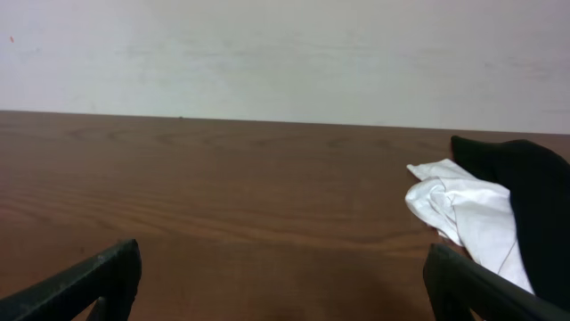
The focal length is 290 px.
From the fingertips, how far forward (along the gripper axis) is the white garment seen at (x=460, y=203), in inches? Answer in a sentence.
In the pointing direction, the distance still to close between the jaws and the white garment seen at (x=460, y=203) is 9 in.

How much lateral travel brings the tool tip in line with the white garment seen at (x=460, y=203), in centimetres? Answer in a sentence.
The left/right gap between the gripper fingers and the white garment seen at (x=460, y=203) measures 22 cm right.

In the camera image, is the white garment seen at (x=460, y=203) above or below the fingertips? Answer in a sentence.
The white garment seen at (x=460, y=203) appears above the fingertips in the camera image.

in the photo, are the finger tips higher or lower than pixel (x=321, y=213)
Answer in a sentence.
The finger tips are lower in the photo.

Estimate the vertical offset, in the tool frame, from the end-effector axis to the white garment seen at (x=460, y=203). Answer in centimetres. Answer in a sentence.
The gripper's vertical error to the white garment seen at (x=460, y=203), expressed in its own frame, is 13 cm down.

